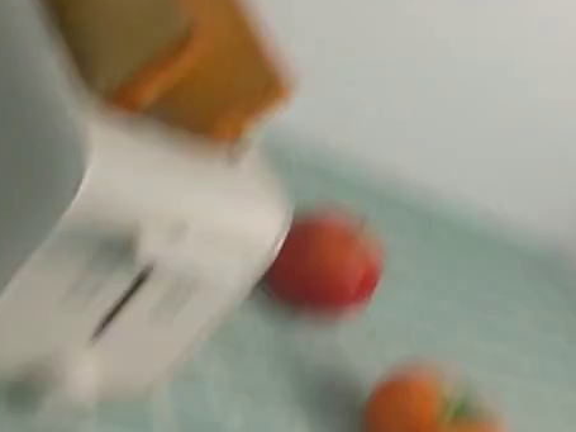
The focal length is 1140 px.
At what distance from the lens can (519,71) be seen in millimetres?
1009

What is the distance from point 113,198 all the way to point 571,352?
67.7 centimetres

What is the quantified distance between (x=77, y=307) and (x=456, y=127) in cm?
62.1

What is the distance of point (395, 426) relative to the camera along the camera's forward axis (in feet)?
2.201

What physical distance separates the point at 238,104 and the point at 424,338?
402mm

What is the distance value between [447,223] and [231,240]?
58.5 cm

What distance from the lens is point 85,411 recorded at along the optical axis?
0.547m

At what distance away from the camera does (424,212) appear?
1015 millimetres

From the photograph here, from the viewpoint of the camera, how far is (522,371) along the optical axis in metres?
0.921

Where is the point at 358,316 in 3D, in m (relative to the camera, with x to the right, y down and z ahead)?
(0.049, 0.069, 0.793)

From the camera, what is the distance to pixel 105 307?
0.483m

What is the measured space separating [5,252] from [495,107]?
2.176 ft

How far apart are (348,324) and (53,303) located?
33.6 cm

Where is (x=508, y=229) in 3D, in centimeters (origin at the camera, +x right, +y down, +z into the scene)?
(21.6, 1.3, 112.2)

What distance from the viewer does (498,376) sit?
883 mm

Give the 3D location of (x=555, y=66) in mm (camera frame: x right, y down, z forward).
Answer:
(240, -134, 1016)

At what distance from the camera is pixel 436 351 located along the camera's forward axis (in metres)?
0.836

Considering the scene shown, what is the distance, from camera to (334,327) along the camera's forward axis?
2.502ft
